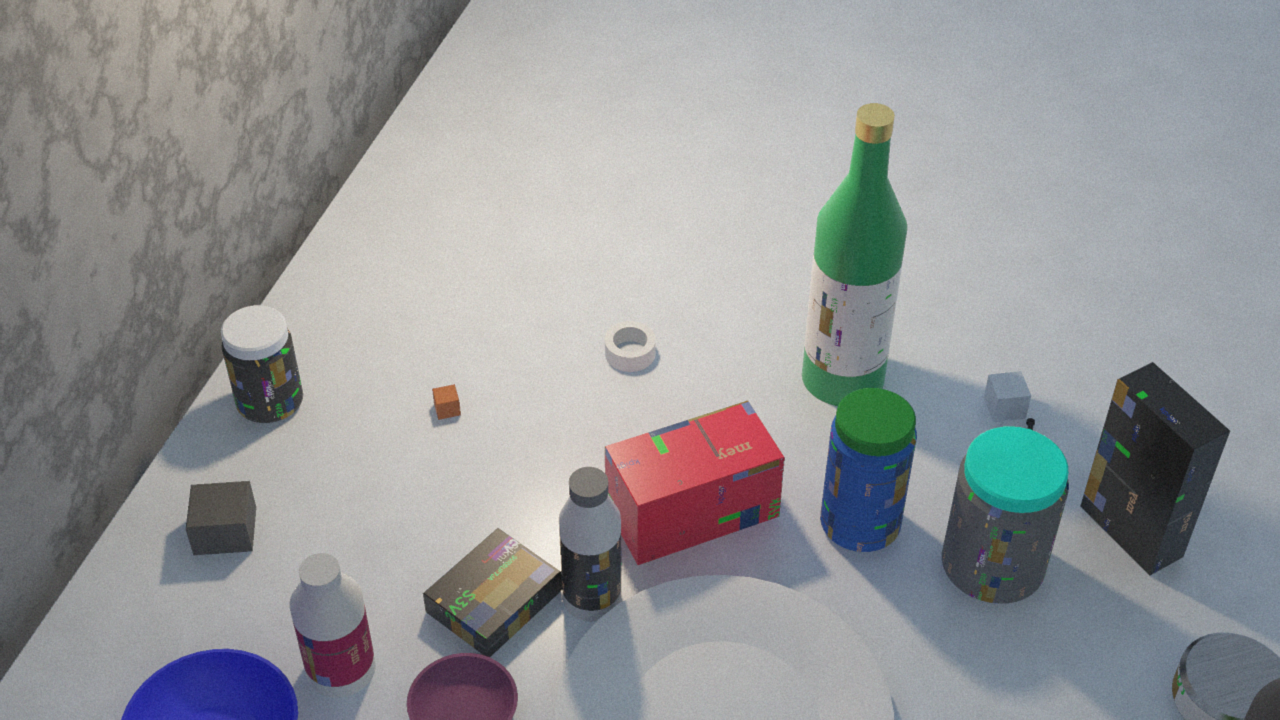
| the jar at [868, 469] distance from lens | 135 centimeters. |
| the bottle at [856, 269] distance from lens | 143 centimeters. |
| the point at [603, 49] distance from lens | 192 centimeters. |
